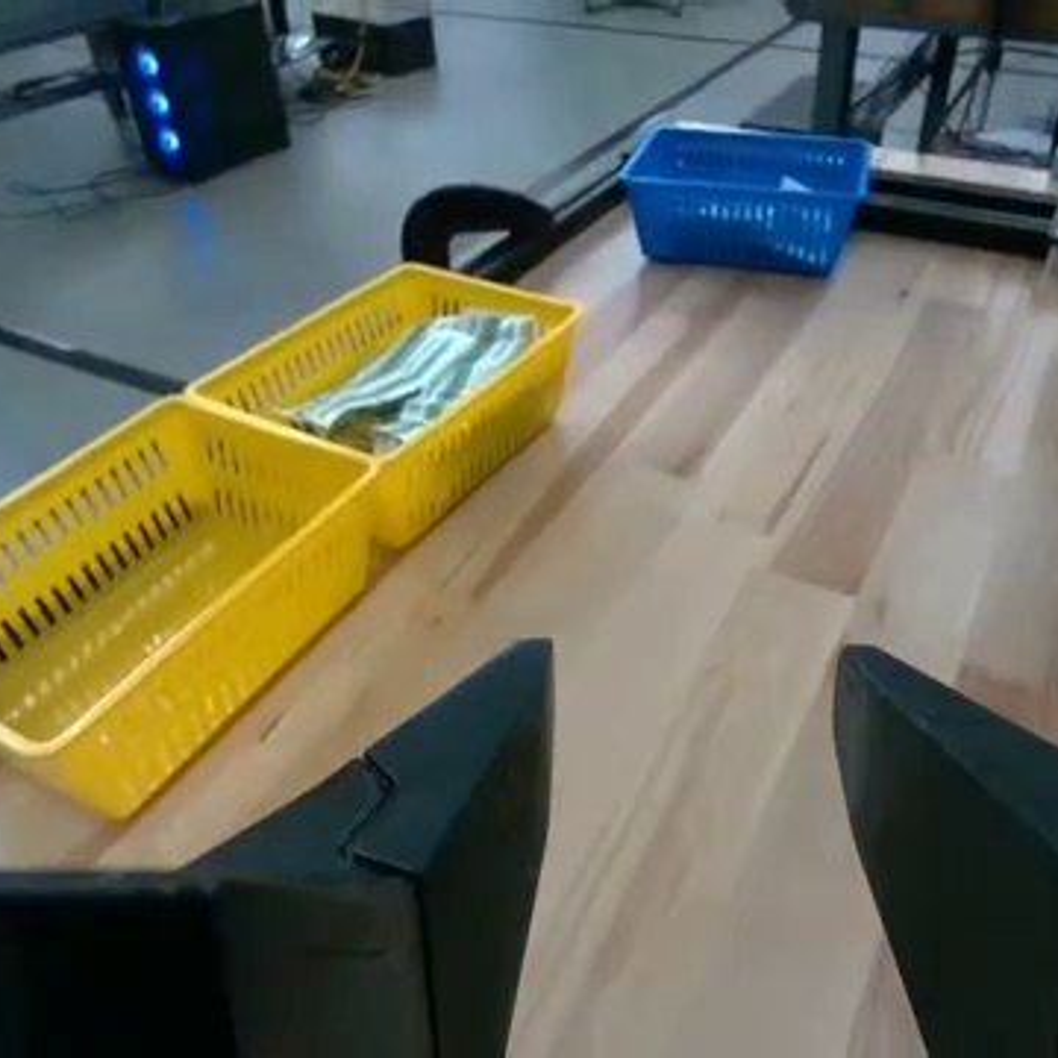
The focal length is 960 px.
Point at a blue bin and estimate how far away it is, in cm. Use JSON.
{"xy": [745, 195], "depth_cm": 59.5}
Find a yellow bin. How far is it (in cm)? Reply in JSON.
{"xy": [98, 618], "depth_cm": 37.3}
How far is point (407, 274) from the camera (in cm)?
49.4
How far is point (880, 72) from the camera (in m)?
2.240
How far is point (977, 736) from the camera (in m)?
0.081
